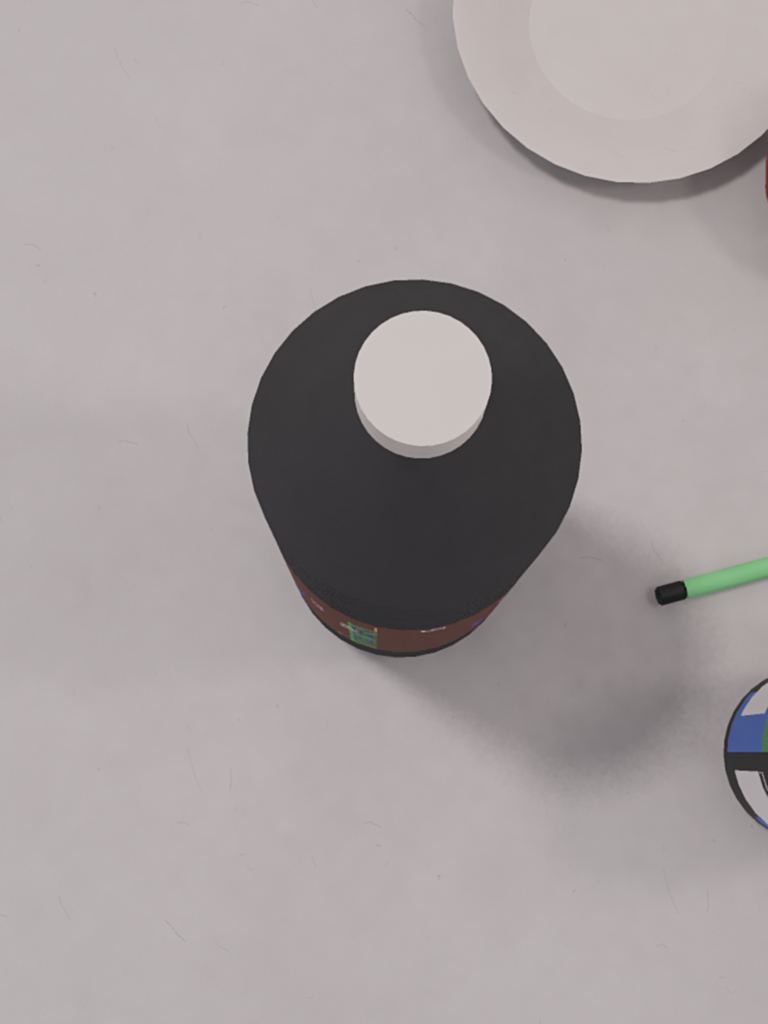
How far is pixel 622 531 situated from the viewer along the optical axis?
687 millimetres

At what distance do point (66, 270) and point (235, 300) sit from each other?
0.228 feet

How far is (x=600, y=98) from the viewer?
2.320 ft

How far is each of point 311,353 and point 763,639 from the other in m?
0.310

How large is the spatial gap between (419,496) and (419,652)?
0.822 feet

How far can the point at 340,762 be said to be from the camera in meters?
0.674

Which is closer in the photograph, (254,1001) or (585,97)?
(254,1001)

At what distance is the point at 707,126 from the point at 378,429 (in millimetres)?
373

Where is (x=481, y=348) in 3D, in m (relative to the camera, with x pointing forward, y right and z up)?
(0.379, 0.021, 0.036)

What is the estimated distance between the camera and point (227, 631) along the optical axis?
681 millimetres

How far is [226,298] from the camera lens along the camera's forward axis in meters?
0.699

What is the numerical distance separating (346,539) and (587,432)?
0.279 meters

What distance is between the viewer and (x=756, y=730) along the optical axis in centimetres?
61.7

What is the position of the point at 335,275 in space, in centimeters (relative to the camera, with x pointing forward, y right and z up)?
(70.1, -2.0, 9.6)

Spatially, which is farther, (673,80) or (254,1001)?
(673,80)

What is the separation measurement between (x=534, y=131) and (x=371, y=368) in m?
0.341

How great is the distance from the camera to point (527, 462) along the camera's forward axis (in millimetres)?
426

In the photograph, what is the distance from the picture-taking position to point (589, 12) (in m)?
0.712

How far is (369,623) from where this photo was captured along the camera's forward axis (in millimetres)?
524

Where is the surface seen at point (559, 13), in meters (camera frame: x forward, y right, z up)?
(0.712, 0.072, 0.205)
